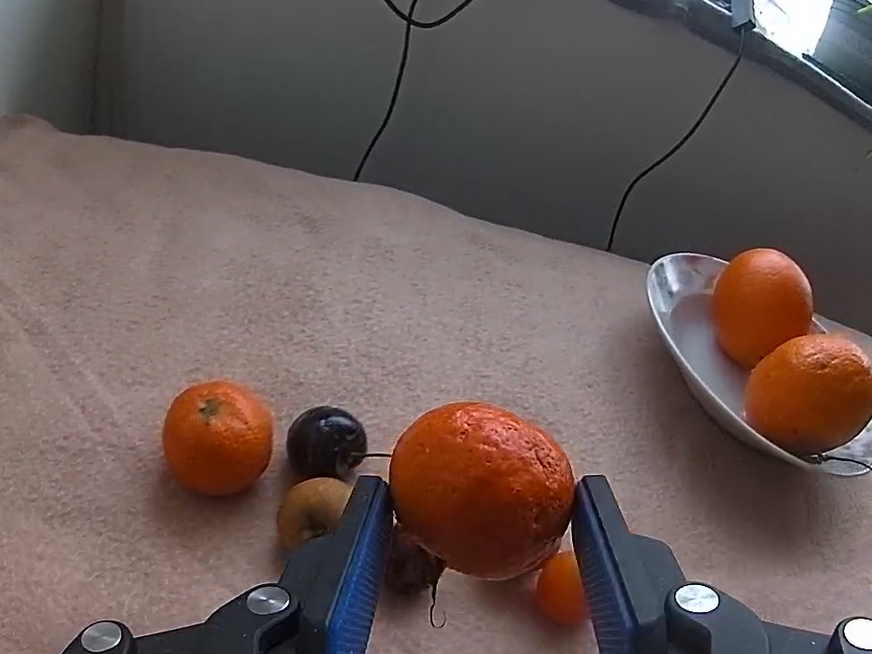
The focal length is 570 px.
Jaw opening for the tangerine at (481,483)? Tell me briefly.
Maybe 0.04 metres.
